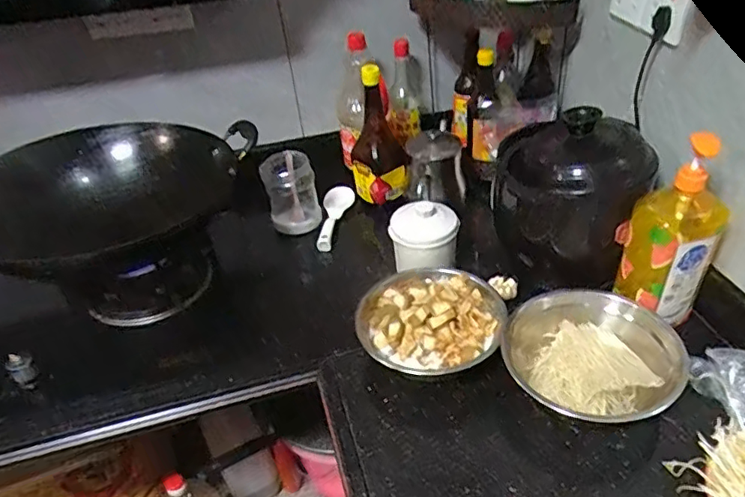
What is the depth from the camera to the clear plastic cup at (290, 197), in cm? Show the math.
Edge pixels: (282, 151), (303, 235)
Physical size across the line of sight ≈ 17.0 cm
Apparent size = √((303 - 282)² + (235 - 151)²) = 87 px
Focal length ≈ 560 px
Depth = focal length · physical size / apparent size = 560 · 17.0 / 87 = 109.4 cm
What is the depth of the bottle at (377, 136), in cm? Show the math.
Edge pixels: (375, 61), (374, 204)
Physical size across the line of sight ≈ 27.3 cm
Apparent size = √((375 - 374)² + (204 - 61)²) = 143 px
Depth = focal length · physical size / apparent size = 560 · 27.3 / 143 = 106.9 cm
